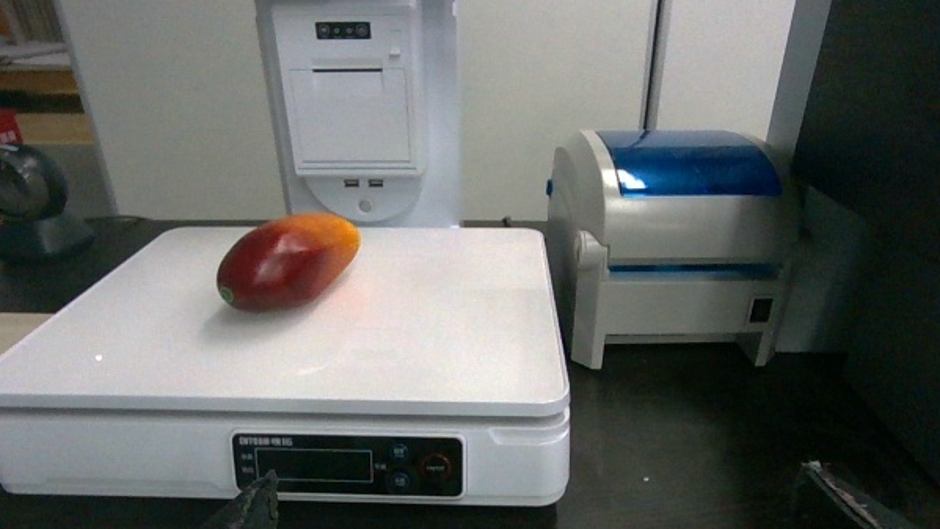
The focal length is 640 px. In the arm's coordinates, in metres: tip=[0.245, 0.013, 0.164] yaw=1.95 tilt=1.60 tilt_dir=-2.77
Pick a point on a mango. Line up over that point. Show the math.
Mango: pixel (287, 262)
Spot straight below the gripper: below the image
Error right in the image ~ -0.132 m
Error up in the image ~ 0.315 m
Image right, in the arm's axes = (cos(yaw), sin(yaw)) = (cos(1.95), sin(1.95)) = (-0.370, 0.929)
Image up, in the arm's axes = (-sin(yaw), cos(yaw)) = (-0.929, -0.370)
Move = error right * image right + error up * image up = -0.132 * (-0.370, 0.929) + 0.315 * (-0.929, -0.370) = (-0.244, -0.239) m
Target = tip + move = (0.245, 0.013) + (-0.244, -0.239) = (0.001, -0.226) m
Length of the move = sqrt((-0.244)**2 + (-0.239)**2) = 0.342 m
Lined up already (within 0.02 m)? 0.342 >= 0.02, so no
